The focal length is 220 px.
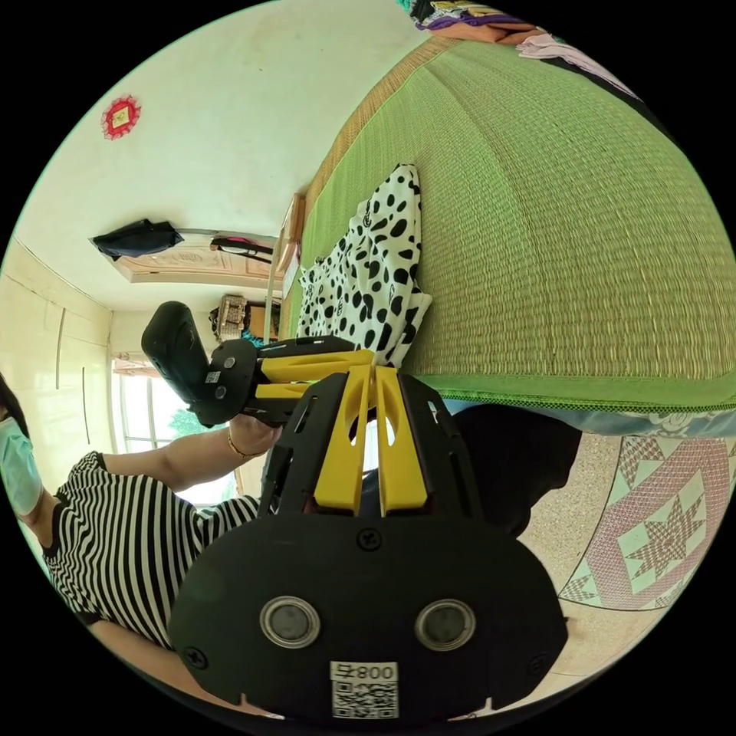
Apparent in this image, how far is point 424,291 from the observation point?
235mm

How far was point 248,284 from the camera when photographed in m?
2.19

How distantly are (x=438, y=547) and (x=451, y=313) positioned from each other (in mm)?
200

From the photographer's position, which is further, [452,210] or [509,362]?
[452,210]

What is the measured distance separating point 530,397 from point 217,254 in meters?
2.35

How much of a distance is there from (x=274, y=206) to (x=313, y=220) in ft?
2.00

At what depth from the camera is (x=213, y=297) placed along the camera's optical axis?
231.9cm

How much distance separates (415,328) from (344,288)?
263 mm

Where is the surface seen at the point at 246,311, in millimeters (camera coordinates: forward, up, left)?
(2520, 823, 1670)

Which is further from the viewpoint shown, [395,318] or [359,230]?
[359,230]

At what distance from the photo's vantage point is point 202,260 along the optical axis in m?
1.54

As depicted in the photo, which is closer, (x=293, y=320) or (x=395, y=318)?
(x=395, y=318)

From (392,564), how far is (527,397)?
144 millimetres

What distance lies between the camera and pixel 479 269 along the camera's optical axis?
0.565 feet

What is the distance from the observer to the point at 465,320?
186 mm

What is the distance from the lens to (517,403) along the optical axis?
139 mm

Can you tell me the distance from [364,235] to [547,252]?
0.33 meters

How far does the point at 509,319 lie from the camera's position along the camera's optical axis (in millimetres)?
148

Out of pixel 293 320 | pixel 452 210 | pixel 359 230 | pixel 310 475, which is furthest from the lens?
pixel 293 320

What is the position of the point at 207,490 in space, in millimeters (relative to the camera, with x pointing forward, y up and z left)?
(2973, -2180, 3082)

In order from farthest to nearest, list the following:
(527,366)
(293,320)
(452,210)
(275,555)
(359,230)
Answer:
(293,320) > (359,230) > (452,210) > (527,366) > (275,555)

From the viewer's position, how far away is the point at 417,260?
0.787 feet

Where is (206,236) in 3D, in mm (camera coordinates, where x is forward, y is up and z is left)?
(1141, 1035, 1251)
